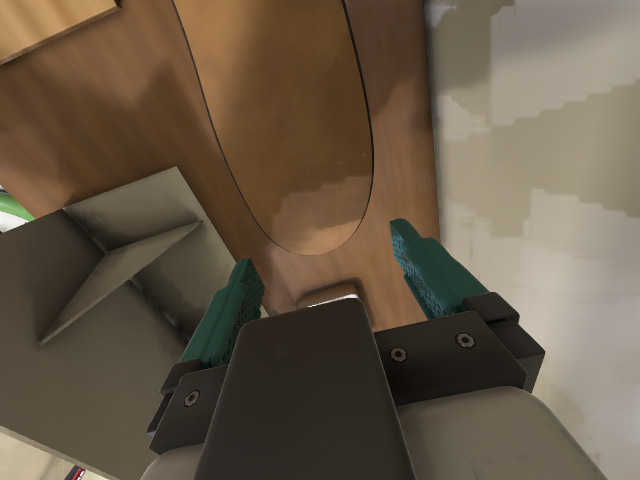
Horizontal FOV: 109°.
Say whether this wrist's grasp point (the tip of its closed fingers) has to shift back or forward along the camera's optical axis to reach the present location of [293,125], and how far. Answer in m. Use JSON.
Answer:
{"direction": "back", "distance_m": 0.032}

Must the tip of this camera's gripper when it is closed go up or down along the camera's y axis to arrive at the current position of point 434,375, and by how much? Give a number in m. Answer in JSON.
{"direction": "down", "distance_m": 0.021}

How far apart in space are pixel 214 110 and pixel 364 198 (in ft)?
0.325

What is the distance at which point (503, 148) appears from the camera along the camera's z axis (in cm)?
20.9

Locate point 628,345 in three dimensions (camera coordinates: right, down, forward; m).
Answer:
(0.211, 0.072, 0.156)

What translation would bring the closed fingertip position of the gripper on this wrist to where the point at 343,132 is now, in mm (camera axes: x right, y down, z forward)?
(11, -72, -29)

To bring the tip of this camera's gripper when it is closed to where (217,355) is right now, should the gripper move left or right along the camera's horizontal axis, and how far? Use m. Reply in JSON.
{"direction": "left", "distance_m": 0.044}

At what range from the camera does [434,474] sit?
0.041m

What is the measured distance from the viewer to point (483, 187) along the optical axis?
253 mm

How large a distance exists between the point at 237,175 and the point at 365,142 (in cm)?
7.8

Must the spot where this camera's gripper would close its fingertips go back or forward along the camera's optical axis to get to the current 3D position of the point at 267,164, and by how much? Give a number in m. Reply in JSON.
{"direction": "back", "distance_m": 0.023}

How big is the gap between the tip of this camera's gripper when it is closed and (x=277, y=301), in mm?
327

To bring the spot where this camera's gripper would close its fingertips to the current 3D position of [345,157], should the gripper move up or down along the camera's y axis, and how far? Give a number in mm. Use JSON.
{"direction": "up", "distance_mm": 60}

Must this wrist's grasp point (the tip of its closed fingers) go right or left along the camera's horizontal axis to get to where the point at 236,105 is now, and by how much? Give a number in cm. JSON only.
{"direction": "left", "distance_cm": 4.6}

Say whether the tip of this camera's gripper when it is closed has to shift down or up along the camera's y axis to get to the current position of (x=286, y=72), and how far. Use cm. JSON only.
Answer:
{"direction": "up", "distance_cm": 9.5}

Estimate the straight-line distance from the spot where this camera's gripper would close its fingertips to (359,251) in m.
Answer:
0.258

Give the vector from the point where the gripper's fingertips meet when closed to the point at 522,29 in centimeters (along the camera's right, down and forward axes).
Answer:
(14.1, -16.0, 0.3)

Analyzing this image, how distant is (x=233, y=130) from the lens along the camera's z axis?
0.125m

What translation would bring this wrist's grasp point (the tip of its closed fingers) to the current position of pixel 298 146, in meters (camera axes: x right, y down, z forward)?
(-0.014, -0.065, -0.027)

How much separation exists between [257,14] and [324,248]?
0.441 ft
